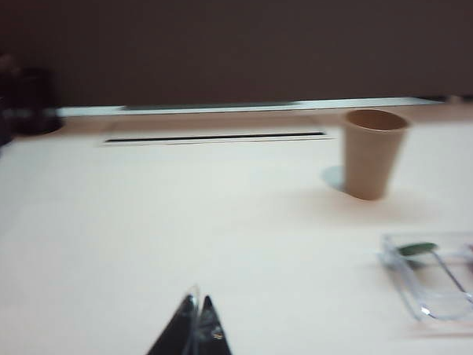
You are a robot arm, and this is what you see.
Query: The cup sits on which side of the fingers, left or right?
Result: right
